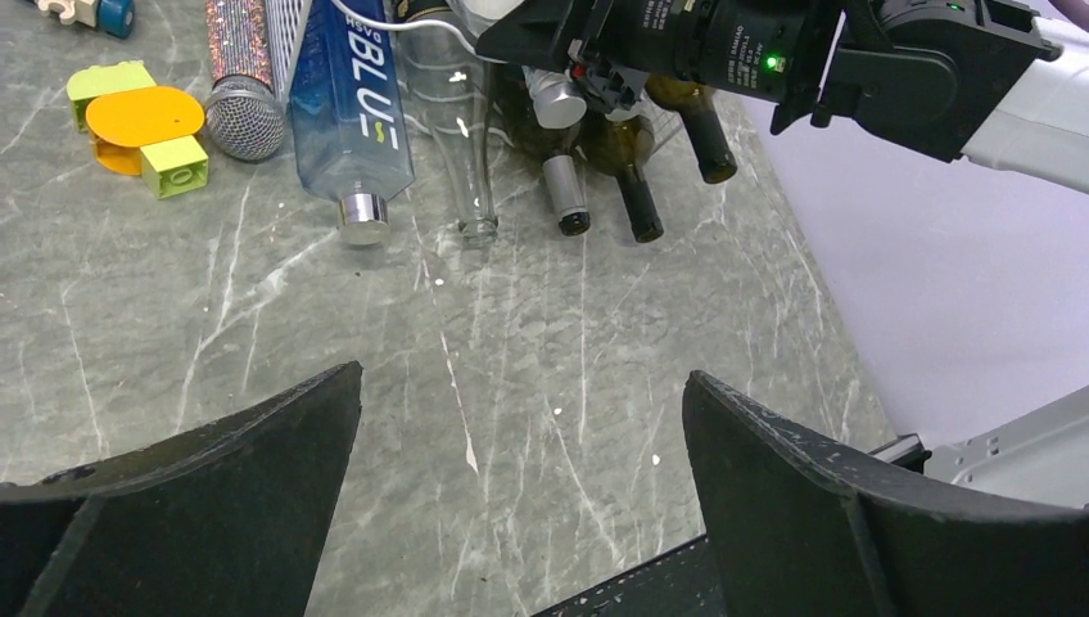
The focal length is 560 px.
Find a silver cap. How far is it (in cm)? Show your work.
Location: (365, 215)
Endpoints: (364, 193), (364, 244)
Size in pixels = 244 - 193 = 51 px
Physical size ~ 3.6 cm
Distance from the camera = focal length * physical size / size in pixels = 560 * 3.6 / 51 = 39.5 cm
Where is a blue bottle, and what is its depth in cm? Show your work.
Location: (353, 160)
Endpoints: (293, 131), (402, 112)
Size in pixels = sqrt((402 - 293)**2 + (131 - 112)**2) = 111 px
Physical size ~ 7.7 cm
Distance from the camera = focal length * physical size / size in pixels = 560 * 7.7 / 111 = 38.8 cm
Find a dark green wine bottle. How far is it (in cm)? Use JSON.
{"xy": [682, 97], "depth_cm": 47.9}
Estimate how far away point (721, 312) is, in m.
0.627
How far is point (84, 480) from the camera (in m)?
0.072
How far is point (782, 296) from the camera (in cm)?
71.1
